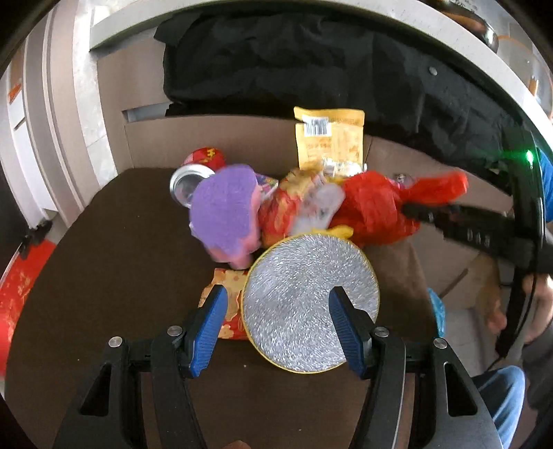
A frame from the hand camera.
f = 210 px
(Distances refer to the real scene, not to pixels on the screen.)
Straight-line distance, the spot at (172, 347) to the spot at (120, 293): 15.9 centimetres.
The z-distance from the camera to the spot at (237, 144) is 30.8 centimetres.
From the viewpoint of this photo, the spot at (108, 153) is 31.2 centimetres away.
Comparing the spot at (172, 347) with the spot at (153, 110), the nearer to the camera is the spot at (172, 347).
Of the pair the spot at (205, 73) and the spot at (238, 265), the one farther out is the spot at (205, 73).
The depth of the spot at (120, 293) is 16.5 centimetres.
